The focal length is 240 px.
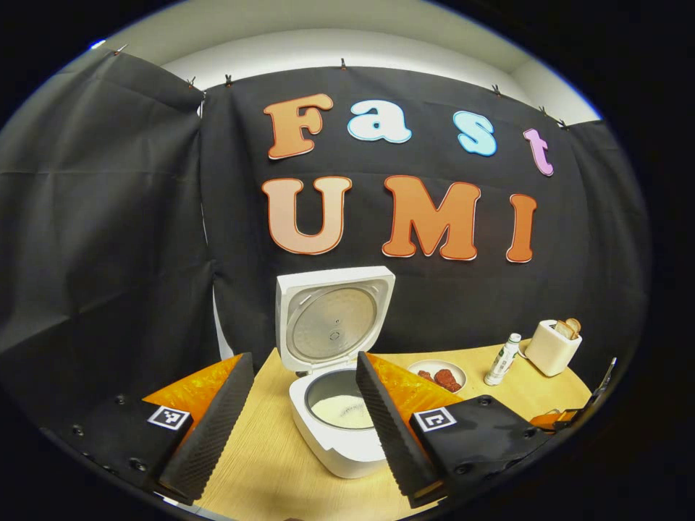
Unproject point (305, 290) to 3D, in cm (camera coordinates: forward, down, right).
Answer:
(35.9, 5.4, -6.6)

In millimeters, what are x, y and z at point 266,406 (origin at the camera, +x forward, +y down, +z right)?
(461, 434, -190)

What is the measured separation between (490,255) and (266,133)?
0.947 meters

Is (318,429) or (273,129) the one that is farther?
(273,129)

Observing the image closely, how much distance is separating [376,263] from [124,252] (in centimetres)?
76.6

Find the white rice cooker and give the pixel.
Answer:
[341,427]

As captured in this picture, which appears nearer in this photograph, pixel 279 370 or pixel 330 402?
pixel 330 402

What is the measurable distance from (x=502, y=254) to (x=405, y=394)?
824mm

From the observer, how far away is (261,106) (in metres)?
0.676

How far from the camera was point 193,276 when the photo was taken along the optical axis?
0.709 m

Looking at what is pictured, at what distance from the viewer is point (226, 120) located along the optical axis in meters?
0.690

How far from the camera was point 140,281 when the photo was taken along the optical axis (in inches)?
17.75

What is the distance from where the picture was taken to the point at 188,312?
659 millimetres

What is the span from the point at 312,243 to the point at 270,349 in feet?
1.808

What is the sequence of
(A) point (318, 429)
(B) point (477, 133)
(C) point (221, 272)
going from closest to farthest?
(A) point (318, 429)
(B) point (477, 133)
(C) point (221, 272)

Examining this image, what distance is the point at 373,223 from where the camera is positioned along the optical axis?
74.4 cm

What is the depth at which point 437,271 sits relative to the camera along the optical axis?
0.736 metres

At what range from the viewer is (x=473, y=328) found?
0.768m
